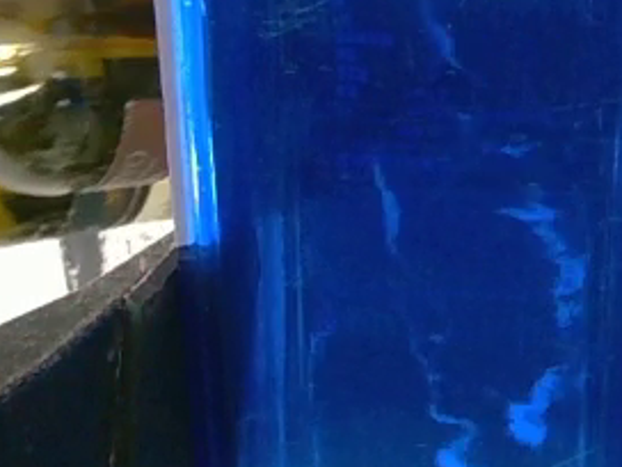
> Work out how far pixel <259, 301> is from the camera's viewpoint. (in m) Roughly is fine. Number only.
0.12
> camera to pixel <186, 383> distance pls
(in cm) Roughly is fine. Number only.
12
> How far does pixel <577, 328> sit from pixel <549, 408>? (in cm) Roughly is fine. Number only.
1
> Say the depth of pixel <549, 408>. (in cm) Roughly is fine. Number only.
12
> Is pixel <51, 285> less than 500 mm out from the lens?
no
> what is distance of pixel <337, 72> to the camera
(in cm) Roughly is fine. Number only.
11
